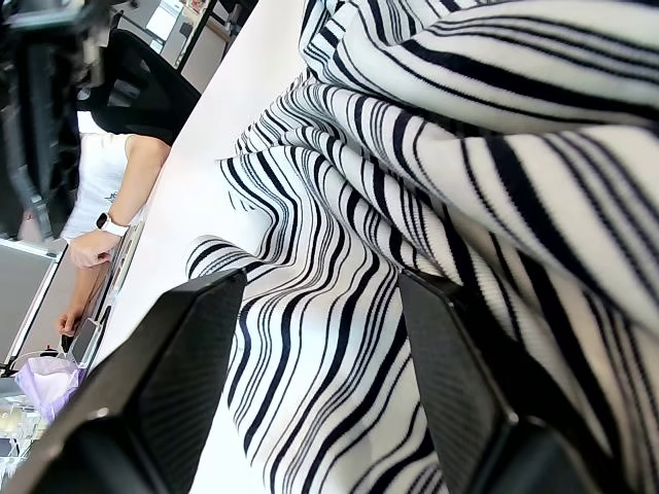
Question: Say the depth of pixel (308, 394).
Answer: 116 mm

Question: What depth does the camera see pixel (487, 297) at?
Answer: 74 mm

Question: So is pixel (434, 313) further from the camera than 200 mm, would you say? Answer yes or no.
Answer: no

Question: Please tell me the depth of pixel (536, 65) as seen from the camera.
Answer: 68 mm

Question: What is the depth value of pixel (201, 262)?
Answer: 200 mm

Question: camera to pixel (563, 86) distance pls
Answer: 66 mm

